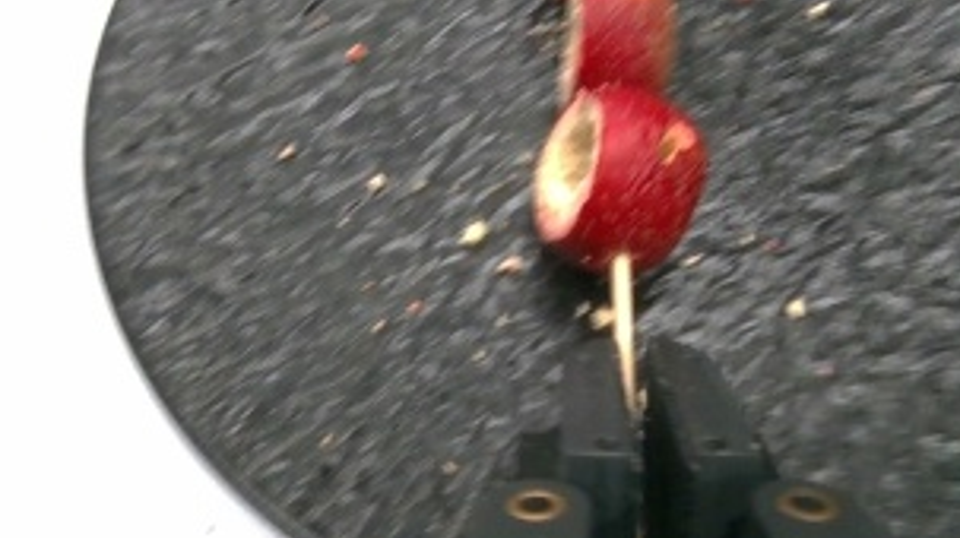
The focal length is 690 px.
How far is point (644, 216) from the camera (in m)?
0.096
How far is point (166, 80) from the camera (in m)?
0.127
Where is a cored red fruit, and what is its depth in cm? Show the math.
Position in the image: (619, 178)
Edge pixels: (577, 263), (659, 99)
Size in pixels = sqrt((659 - 577)^2 + (263 - 99)^2) = 183 px
True size: about 2.6 cm
Depth = focal length * true size / size in pixels = 690 * 2.6 / 183 = 9.8 cm
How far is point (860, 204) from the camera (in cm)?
13.7
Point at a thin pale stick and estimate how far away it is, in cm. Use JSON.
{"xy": [622, 299], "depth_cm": 10.2}
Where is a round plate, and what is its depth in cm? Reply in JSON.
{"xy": [933, 280], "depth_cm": 13.0}
